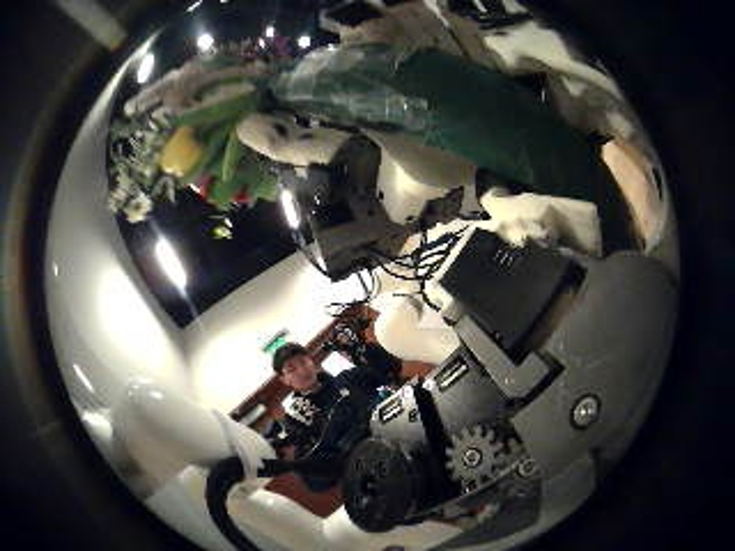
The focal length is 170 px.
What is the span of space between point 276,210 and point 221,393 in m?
2.508

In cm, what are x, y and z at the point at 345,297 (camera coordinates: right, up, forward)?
(-20.2, -31.9, 212.9)

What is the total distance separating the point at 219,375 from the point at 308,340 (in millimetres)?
1009

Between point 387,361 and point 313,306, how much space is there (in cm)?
141.4

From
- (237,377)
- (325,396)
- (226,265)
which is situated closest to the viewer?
(325,396)

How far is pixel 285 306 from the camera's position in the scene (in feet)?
6.422

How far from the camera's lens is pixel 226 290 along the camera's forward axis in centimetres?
204.2

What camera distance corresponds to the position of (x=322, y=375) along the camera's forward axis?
85.4cm

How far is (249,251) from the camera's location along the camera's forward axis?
2223 millimetres

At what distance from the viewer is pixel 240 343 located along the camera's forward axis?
1.518m

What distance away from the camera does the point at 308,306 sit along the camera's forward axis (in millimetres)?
1993

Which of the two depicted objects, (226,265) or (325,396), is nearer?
(325,396)

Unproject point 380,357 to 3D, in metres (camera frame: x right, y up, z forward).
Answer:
(0.085, -0.403, 0.768)

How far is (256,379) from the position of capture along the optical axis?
1.279 m

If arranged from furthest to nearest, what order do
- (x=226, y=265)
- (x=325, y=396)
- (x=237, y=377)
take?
(x=226, y=265) → (x=237, y=377) → (x=325, y=396)

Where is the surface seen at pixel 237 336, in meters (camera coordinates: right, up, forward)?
(-1.355, -0.708, 1.577)

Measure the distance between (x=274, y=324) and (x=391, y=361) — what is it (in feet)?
4.890

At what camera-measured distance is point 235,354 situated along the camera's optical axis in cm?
141.4

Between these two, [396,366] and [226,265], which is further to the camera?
[226,265]

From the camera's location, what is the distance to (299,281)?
7.508 ft

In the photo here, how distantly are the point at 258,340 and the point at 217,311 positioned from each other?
2.699 feet

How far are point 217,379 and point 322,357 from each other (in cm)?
114.1
